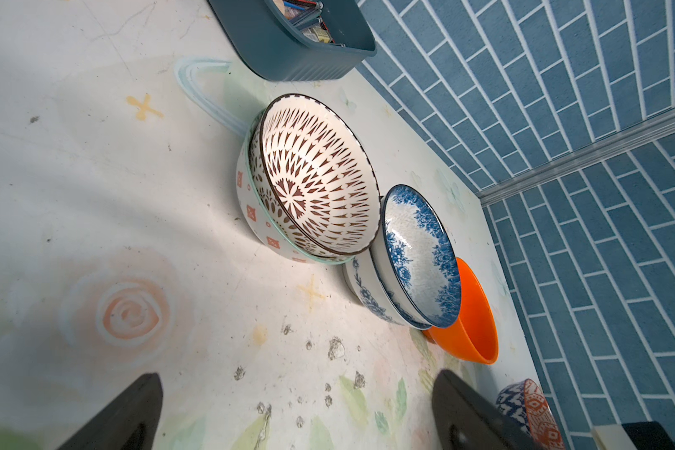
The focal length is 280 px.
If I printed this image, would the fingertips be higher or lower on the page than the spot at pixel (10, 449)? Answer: Higher
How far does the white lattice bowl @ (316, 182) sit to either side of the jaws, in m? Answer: Right: 0.019 meters
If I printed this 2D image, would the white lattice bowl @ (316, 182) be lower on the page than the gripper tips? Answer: No
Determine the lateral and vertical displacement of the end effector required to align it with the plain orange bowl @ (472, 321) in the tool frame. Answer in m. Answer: Right: 0.209 meters, down: 0.166 meters
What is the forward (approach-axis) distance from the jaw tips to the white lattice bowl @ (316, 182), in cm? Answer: ~17.6 centimeters
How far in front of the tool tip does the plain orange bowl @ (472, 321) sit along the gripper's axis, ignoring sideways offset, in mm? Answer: ~181 millimeters
